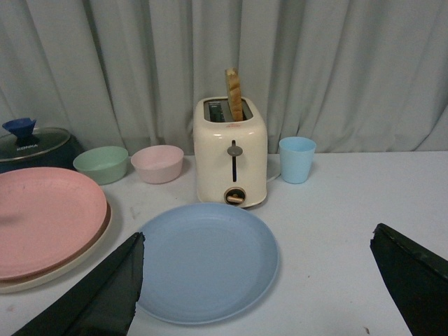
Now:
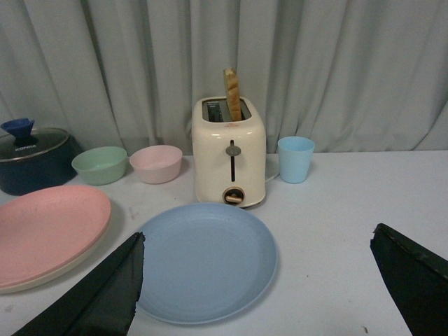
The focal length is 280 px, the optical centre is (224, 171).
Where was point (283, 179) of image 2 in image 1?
[285, 179]
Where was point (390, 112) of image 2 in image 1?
[392, 112]
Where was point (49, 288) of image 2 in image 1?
[50, 287]
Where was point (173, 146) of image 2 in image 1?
[174, 146]
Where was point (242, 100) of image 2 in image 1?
[244, 100]
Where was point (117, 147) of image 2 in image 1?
[118, 147]
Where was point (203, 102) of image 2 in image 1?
[204, 102]
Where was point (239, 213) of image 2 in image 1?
[241, 214]
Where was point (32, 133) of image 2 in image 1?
[34, 132]
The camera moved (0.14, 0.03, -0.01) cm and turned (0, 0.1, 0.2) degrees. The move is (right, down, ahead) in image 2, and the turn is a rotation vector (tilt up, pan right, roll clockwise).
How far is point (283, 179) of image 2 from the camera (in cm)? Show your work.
In image 1: (285, 179)
Lens distortion: small
With the camera's turn undone = (285, 179) rotated by (0, -0.1, -0.2) degrees = (285, 179)
Disparity in x = 285 - 283 = 2 px, too small to triangulate
Depth by eye: about 61.5 cm
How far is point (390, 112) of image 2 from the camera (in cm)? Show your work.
In image 1: (392, 112)
Lens distortion: small
With the camera's turn undone = (392, 112) rotated by (0, -0.1, -0.2) degrees = (391, 111)
Disparity in x = 391 - 390 = 1 px, too small to triangulate
Depth by eye: about 65.4 cm
